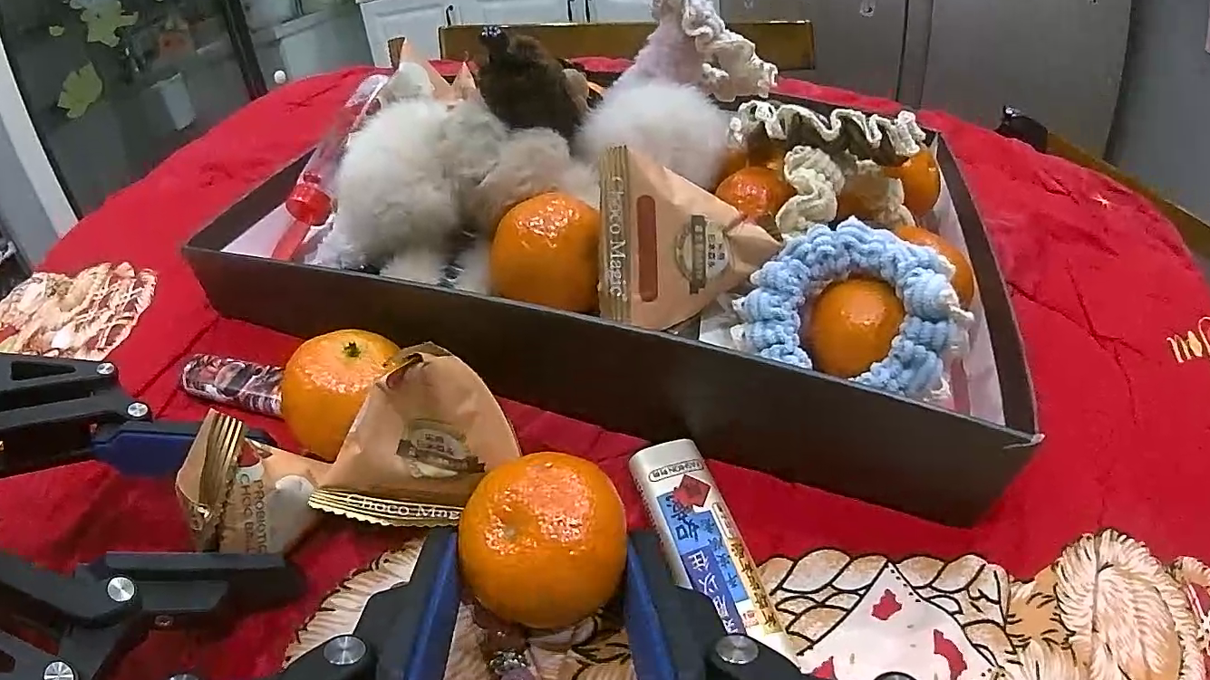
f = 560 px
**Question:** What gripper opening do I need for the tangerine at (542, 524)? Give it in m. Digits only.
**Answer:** 0.034

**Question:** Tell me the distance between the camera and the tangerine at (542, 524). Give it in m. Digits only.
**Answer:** 0.105

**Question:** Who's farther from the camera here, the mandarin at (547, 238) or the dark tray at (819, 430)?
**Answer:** mandarin

